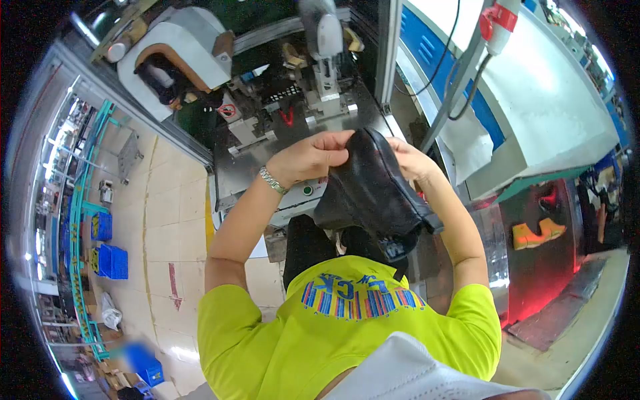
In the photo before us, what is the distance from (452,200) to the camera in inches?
12.66

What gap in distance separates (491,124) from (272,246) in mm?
1370

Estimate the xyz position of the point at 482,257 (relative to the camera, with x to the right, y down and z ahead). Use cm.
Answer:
(30.8, 10.5, 29.7)

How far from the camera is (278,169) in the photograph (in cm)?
29.4

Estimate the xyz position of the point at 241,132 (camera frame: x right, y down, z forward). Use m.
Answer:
(-0.264, -0.230, 0.601)

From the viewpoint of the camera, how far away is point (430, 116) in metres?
0.77

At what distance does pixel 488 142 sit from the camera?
45.1cm

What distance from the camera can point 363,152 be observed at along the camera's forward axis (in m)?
0.24

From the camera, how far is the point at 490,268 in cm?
60.4

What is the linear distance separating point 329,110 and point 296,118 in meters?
0.13

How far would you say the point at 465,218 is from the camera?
0.31m

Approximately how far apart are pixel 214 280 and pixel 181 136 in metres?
0.51

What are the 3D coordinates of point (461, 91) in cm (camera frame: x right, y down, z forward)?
(43.1, -34.9, 46.1)

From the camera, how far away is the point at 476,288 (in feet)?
0.84

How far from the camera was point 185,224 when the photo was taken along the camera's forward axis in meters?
1.68

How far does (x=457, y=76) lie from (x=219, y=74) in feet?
2.32

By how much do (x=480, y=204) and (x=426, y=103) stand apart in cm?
51.1
